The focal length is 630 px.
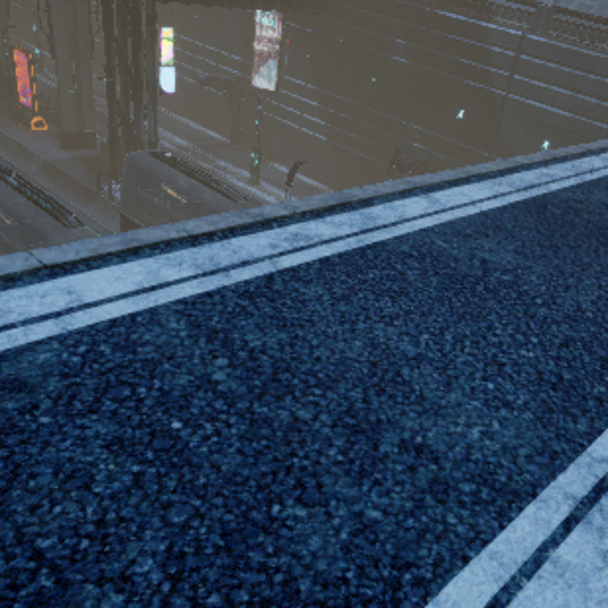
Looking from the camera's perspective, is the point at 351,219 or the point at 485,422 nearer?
the point at 485,422

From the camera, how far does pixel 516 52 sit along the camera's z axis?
3350 centimetres

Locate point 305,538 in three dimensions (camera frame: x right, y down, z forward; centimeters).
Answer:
(2, 111, 285)

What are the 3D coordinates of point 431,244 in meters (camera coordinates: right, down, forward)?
(1.29, -0.55, 6.24)

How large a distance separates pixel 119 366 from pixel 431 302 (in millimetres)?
2553

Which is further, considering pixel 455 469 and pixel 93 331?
pixel 93 331

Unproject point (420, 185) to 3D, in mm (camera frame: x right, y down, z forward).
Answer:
(1442, -1384, 7779)

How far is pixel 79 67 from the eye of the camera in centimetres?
4243

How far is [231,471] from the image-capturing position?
126 inches

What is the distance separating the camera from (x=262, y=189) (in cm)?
4295

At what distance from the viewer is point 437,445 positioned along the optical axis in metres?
3.56

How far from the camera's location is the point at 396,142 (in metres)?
40.1

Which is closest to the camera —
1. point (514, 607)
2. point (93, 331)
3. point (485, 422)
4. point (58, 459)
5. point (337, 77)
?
point (514, 607)

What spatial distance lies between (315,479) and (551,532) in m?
1.26

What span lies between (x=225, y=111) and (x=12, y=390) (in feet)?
165

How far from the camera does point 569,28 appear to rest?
3153 cm

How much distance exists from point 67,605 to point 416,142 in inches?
1542

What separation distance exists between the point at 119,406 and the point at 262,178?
42492mm

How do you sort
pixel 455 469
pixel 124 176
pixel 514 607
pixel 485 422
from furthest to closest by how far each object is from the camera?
1. pixel 124 176
2. pixel 485 422
3. pixel 455 469
4. pixel 514 607

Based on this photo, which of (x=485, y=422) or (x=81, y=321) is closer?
(x=485, y=422)

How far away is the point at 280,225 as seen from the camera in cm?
621

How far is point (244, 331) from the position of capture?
4398mm

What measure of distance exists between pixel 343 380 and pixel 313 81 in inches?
1684
